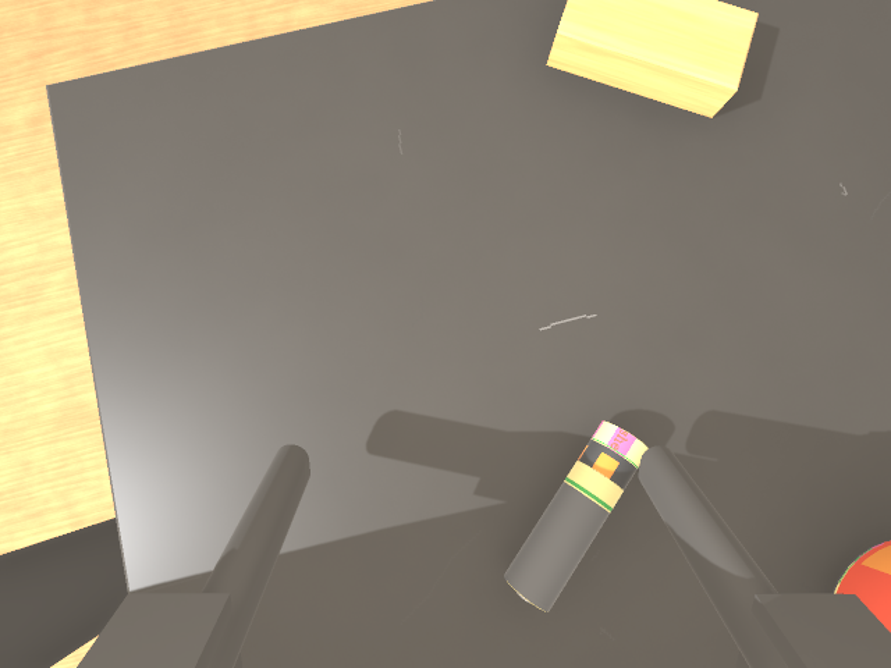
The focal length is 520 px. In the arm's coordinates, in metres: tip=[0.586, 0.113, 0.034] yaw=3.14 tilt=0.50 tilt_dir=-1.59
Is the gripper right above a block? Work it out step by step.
Block: pixel (657, 48)
Spot straight below the gripper: (469, 456)
Error right in the image ≈ 0.072 m
Error up in the image ≈ 0.153 m
Image right, in the arm's axes = (cos(yaw), sin(yaw)) = (cos(3.14), sin(3.14)) = (-1.000, 0.002)
Image up, in the arm's axes = (-sin(yaw), cos(yaw)) = (-0.002, -1.000)
Move = error right * image right + error up * image up = 0.072 * (-1.000, 0.002) + 0.153 * (-0.002, -1.000) = (-0.072, -0.153) m
New position = tip + move = (0.586, 0.113) + (-0.072, -0.153) = (0.514, -0.040) m
Length of the move = sqrt((-0.072)^2 + (-0.153)^2) = 0.169 m
Lined up (within 0.02 m)? 0.169 >= 0.02, so no
